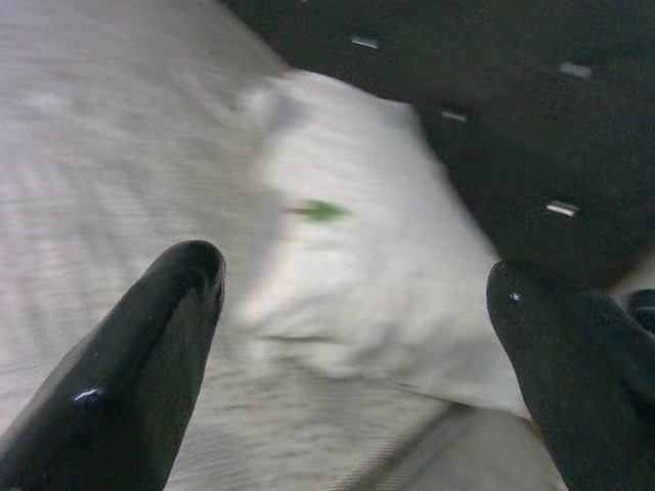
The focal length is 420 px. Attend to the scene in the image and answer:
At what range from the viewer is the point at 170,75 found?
81.7cm

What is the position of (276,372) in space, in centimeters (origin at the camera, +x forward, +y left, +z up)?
(44.9, 6.0, -13.6)

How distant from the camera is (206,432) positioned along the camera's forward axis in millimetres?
376

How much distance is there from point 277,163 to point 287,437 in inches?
12.68

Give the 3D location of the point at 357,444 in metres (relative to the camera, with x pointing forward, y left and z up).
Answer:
(0.433, -0.027, -0.207)

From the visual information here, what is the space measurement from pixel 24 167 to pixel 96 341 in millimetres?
563

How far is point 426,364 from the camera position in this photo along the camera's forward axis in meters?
0.49

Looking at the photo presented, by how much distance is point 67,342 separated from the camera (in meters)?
0.38

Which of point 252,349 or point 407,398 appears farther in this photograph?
point 407,398

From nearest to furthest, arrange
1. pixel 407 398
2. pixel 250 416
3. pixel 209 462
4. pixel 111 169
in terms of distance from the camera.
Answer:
pixel 209 462, pixel 250 416, pixel 407 398, pixel 111 169

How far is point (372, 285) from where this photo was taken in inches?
17.10

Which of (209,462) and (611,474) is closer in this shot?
(611,474)

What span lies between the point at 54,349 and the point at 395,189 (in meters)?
0.40

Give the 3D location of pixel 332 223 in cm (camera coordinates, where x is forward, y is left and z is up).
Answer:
(45.2, 0.0, 2.5)

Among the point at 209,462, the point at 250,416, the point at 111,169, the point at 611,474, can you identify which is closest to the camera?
the point at 611,474

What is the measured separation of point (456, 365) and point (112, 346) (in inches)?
19.28

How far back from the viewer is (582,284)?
0.08 meters

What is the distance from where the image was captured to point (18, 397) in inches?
13.15

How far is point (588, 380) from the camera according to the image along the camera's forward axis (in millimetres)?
67

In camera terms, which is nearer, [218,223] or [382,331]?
[382,331]

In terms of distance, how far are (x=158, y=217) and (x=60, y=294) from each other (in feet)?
0.52

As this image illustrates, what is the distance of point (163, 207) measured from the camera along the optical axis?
55.1 cm

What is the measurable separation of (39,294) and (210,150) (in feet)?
1.20
